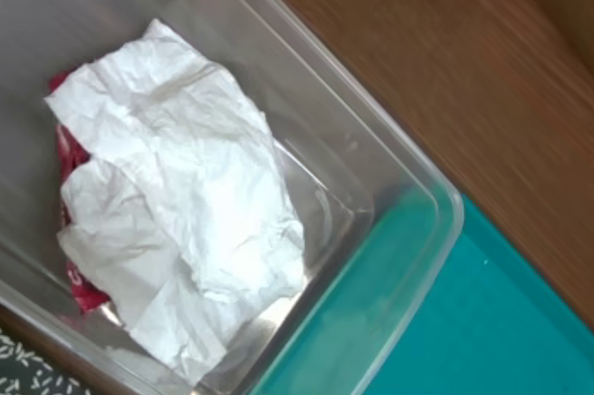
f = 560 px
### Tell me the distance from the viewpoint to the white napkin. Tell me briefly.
The white napkin is at a depth of 12.0 inches.

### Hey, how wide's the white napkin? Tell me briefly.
The real width of the white napkin is roughly 6.9 inches.

